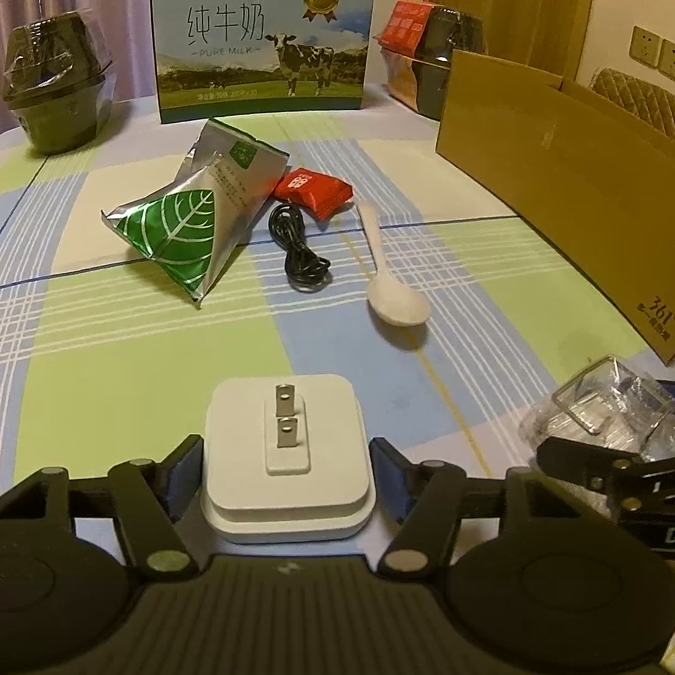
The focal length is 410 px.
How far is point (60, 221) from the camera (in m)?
0.30
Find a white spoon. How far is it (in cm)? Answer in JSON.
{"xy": [397, 303], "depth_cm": 22.4}
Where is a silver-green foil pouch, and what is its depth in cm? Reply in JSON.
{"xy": [188, 227], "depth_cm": 23.8}
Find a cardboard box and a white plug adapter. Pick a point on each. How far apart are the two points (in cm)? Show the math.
Cardboard box: at (602, 155), depth: about 21.3 cm
White plug adapter: at (288, 465), depth: about 12.6 cm
Difference in the image plane: about 30.0 cm
Depth difference = 21.3 - 12.6 = 8.7 cm
Total distance = sqrt(difference in the image plane^2 + depth difference^2) = sqrt(30.0^2 + 8.7^2) = 31.2 cm
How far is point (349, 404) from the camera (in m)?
0.15
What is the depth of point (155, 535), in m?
0.07
